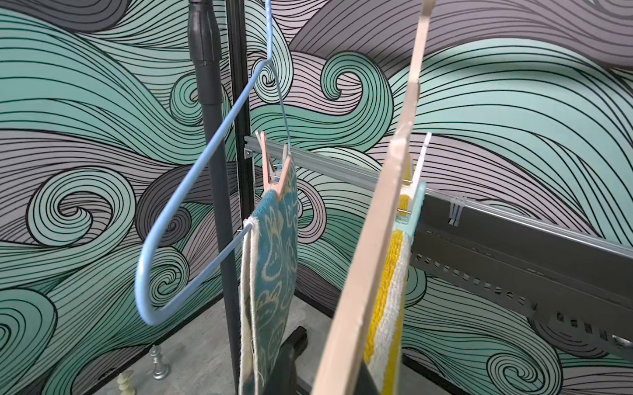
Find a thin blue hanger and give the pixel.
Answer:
(169, 209)

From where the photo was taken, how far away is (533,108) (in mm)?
433

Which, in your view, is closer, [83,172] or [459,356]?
[83,172]

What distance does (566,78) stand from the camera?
1.322 ft

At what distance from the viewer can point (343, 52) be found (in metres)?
0.57

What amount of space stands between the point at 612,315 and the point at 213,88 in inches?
19.49

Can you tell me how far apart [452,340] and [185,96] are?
0.75 meters

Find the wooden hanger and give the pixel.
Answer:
[367, 261]

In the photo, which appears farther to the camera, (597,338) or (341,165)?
(341,165)

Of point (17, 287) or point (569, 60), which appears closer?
point (569, 60)

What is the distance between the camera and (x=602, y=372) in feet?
1.64

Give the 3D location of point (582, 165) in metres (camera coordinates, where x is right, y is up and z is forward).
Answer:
(0.378, 0.042, 0.422)

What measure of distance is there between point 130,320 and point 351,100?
67.3cm

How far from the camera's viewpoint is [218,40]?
0.30m

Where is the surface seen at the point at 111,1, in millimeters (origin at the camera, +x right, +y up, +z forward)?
(-332, 297, 471)

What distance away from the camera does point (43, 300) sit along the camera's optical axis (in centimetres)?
51.6

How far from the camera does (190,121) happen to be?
2.150ft

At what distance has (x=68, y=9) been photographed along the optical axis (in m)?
0.43

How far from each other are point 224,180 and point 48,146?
1.066 ft
